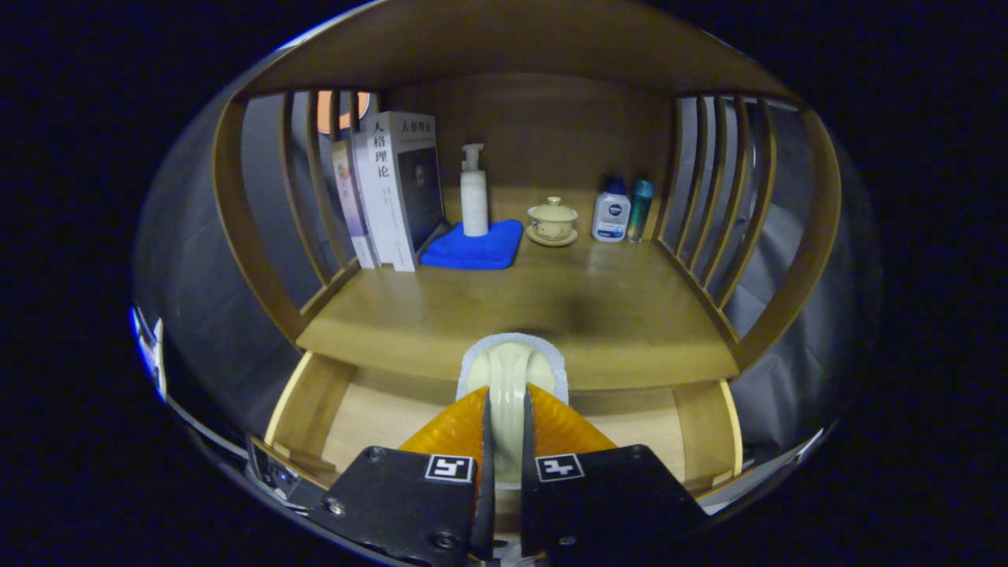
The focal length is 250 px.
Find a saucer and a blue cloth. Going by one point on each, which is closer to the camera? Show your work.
Saucer: at (530, 231), depth ≈ 43.7 cm
Blue cloth: at (463, 253), depth ≈ 36.5 cm
Depths: 36.5 < 43.7
Closer: blue cloth
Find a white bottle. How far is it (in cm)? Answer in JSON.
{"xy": [610, 203], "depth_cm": 39.4}
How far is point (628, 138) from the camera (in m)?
0.335
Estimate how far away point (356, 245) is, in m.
0.339
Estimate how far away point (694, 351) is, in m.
0.217
